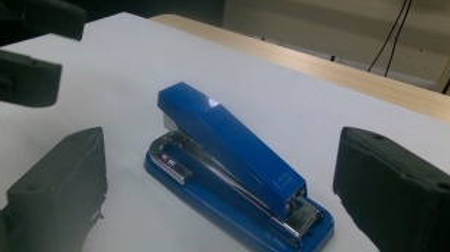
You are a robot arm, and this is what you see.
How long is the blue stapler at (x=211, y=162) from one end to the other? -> 12.7 centimeters
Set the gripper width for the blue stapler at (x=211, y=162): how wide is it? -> 5.8 centimeters
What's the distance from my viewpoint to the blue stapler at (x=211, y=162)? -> 20.5 centimeters
